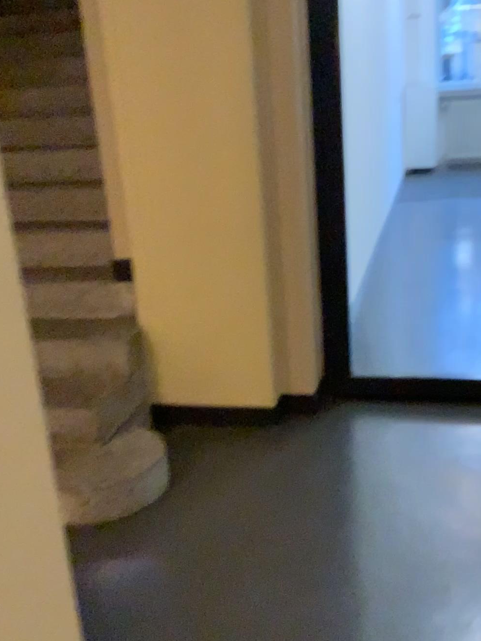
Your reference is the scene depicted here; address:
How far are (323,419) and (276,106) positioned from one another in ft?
4.29

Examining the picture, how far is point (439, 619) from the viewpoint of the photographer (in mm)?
2073

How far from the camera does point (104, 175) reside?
10.4 ft

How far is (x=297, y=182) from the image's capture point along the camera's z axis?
3.08m

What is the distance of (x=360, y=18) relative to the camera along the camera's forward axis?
3.04 m

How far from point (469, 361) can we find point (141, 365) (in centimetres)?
150

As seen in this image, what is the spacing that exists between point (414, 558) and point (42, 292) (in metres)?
1.95

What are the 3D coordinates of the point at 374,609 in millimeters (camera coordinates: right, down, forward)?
(370, 797, 2140)

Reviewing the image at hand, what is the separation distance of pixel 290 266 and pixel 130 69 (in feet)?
3.20

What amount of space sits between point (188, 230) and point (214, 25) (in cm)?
75

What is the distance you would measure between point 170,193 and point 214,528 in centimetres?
126

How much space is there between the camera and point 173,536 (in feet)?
8.41

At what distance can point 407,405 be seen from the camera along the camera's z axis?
3382 millimetres

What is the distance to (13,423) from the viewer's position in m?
1.05

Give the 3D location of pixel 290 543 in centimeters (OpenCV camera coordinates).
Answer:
(16, 71, 247)

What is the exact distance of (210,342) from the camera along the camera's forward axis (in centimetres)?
321

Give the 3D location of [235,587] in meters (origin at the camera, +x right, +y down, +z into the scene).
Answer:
(-0.01, 0.78, 2.28)

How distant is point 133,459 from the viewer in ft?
9.13
